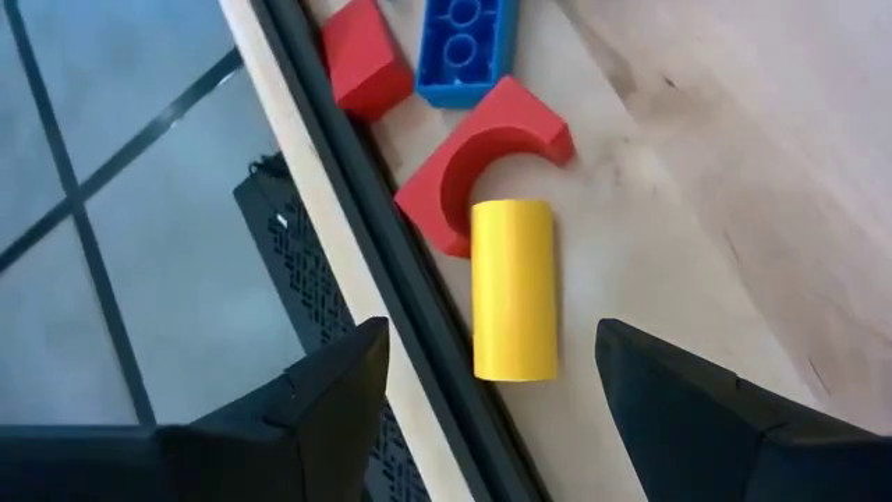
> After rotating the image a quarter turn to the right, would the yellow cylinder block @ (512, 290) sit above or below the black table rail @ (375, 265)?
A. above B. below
B.
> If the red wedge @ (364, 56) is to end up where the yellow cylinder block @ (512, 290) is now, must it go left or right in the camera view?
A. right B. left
A.
